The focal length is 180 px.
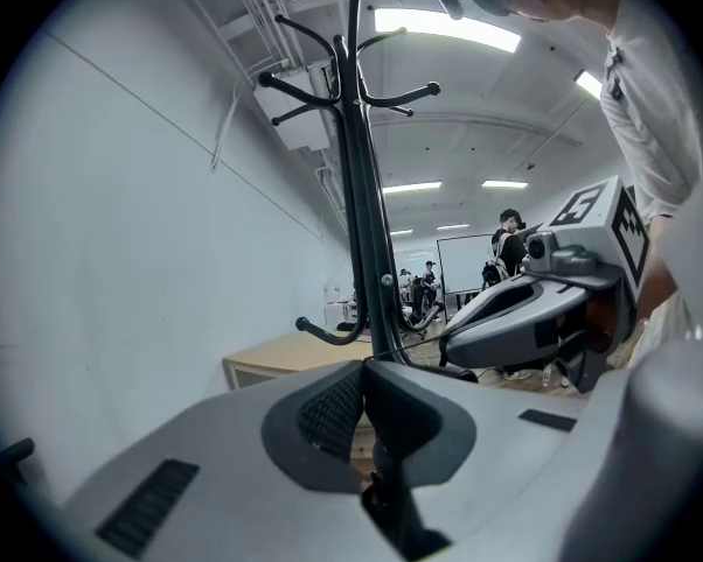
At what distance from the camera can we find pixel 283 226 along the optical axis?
199.1 centimetres

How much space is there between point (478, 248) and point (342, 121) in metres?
3.203

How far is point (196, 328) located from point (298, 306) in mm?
1358

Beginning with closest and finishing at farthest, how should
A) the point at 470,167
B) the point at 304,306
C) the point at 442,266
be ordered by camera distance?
the point at 304,306 → the point at 442,266 → the point at 470,167

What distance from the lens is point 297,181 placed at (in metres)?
2.475

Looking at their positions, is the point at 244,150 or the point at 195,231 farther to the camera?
the point at 244,150

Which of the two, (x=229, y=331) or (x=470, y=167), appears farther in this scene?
(x=470, y=167)

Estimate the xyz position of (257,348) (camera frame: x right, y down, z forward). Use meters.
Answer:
(-0.688, 0.493, 1.174)

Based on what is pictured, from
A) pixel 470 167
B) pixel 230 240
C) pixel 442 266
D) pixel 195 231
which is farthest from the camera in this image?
pixel 470 167

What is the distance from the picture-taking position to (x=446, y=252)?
268.0 centimetres

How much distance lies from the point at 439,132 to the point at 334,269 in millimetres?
3584

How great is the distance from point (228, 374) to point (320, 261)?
248.5 cm

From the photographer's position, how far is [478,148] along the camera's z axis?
262.4 cm

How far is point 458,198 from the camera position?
15.371 feet

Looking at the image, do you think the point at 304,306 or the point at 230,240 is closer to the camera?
the point at 230,240

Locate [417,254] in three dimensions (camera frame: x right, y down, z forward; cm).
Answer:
(205.3, -81.6, 524.2)

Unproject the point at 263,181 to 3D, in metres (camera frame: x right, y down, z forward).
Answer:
(-0.926, -1.032, 1.585)

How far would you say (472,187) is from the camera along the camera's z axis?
4.062 m

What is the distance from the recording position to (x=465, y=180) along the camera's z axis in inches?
149.00

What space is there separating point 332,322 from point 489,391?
124.87 inches

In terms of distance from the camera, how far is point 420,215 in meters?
5.251

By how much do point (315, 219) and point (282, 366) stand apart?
9.475 ft

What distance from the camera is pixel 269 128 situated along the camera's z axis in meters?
1.610
